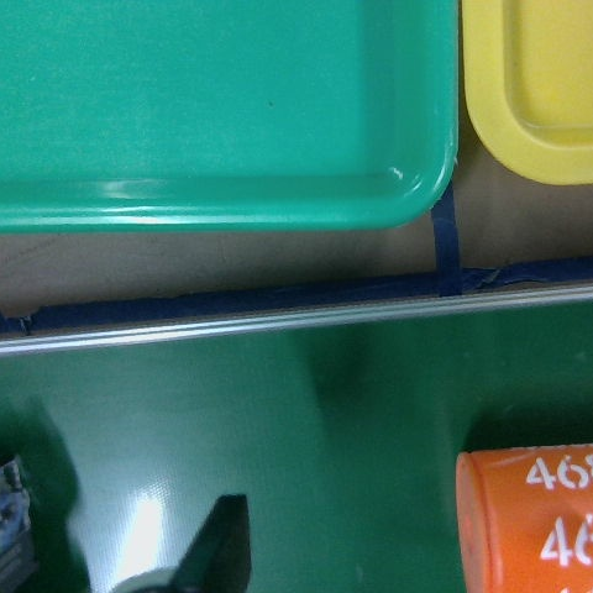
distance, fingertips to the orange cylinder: 0.029 meters
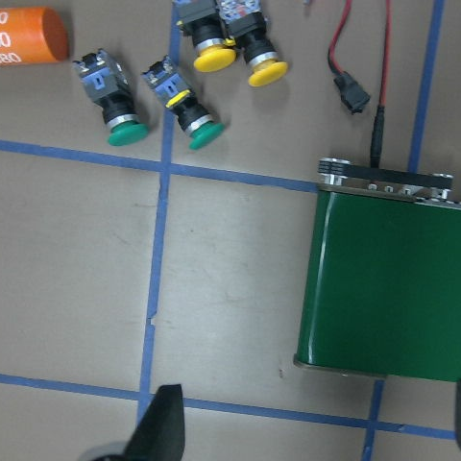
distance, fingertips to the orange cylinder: 0.395 meters
